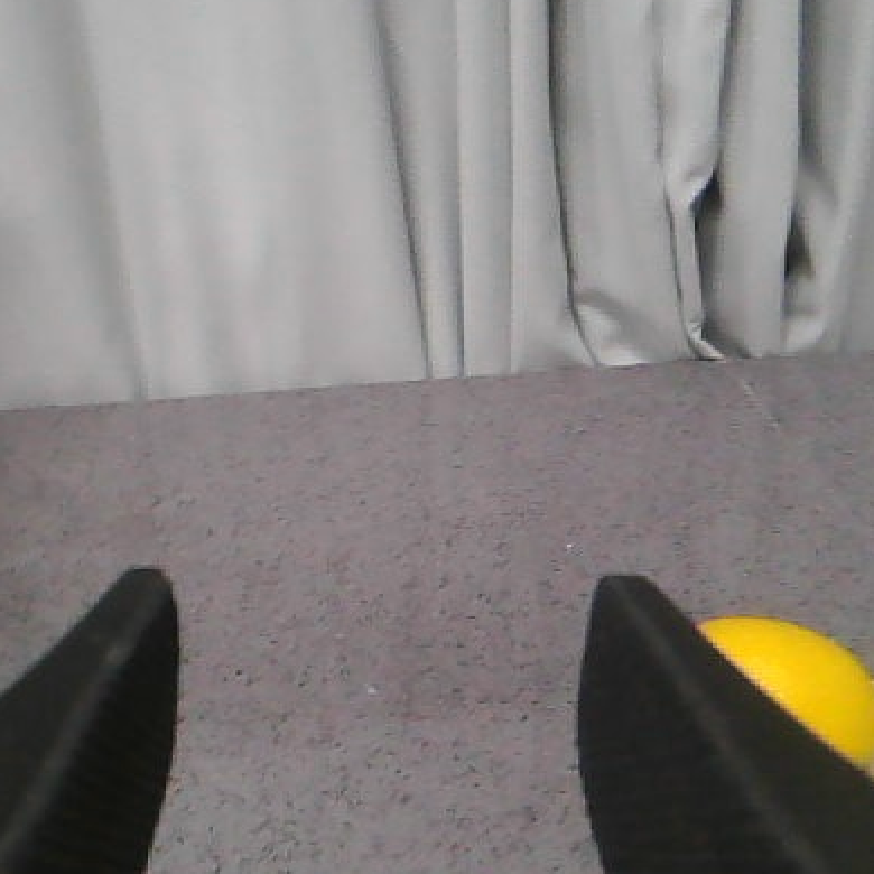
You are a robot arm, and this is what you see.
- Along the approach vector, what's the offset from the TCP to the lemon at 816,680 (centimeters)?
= 23
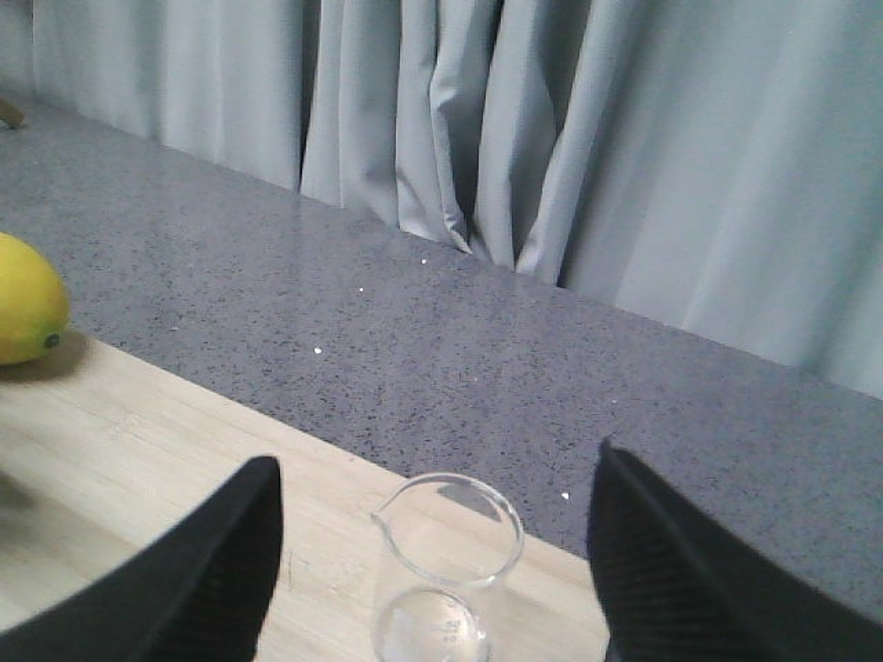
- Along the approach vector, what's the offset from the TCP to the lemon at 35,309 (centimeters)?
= 22
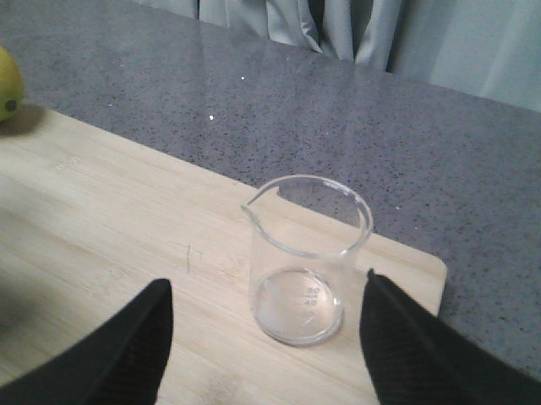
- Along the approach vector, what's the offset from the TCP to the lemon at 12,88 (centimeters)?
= 19
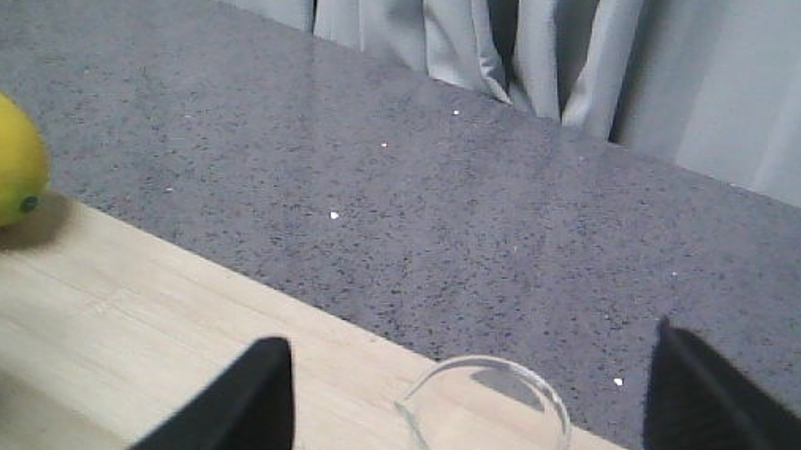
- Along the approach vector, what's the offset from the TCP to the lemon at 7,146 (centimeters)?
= 22
